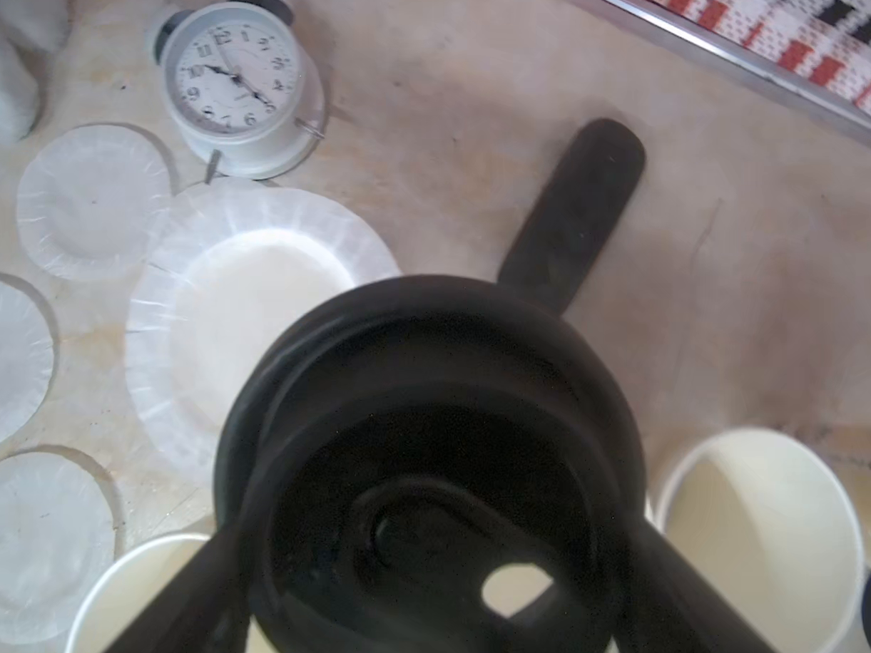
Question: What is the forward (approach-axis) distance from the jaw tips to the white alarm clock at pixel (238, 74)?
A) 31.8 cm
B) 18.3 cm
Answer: A

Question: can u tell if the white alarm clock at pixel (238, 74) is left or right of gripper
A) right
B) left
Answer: B

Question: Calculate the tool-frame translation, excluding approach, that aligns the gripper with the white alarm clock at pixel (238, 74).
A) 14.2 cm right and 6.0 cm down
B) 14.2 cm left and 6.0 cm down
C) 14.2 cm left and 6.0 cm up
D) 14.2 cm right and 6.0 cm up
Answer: C

